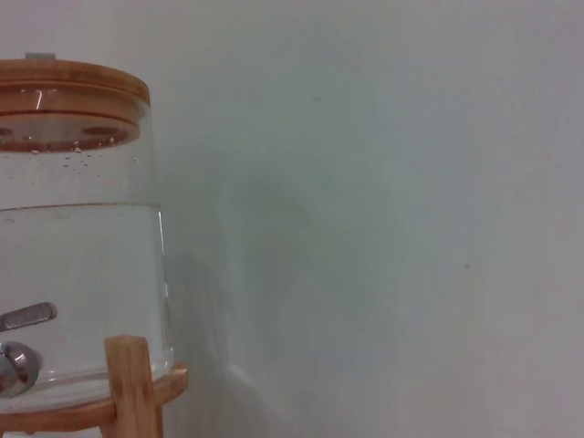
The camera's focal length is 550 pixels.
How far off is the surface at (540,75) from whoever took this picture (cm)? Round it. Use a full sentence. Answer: The distance from the camera to the surface at (540,75) is 39 cm.
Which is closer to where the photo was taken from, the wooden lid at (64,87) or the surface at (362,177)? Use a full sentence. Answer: Between the wooden lid at (64,87) and the surface at (362,177), the one that comes first in depth is the wooden lid at (64,87).
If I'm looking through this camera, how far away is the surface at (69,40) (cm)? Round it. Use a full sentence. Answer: The surface at (69,40) appears at a camera distance of 60 cm.
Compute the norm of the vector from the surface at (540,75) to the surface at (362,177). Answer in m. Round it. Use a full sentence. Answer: The surface at (540,75) and the surface at (362,177) sit about 0.15 m from each other.
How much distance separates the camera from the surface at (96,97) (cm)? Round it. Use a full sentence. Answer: The camera sees the surface at (96,97) at a depth of 38 cm.
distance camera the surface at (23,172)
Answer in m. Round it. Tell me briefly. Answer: The surface at (23,172) is at a depth of 0.36 m.
